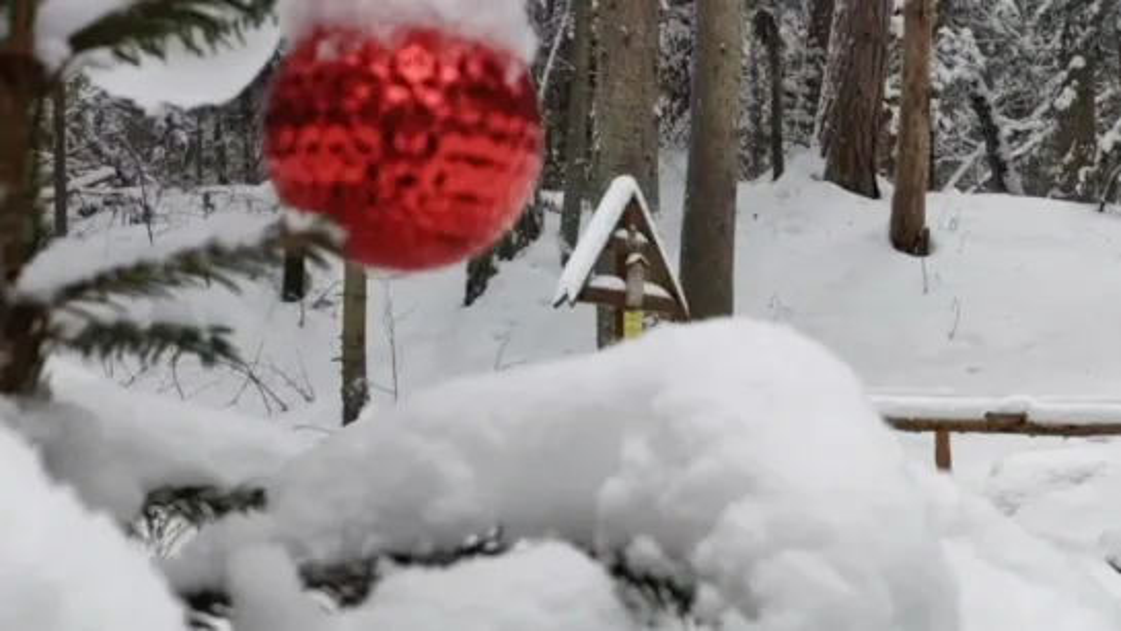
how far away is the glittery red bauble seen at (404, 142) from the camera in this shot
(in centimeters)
Roughly 58.8 centimetres
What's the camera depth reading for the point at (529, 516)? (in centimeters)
Roughly 56.4 centimetres
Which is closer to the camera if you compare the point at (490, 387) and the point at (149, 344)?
The point at (149, 344)
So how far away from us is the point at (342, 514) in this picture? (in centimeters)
Roughly 55.5 centimetres
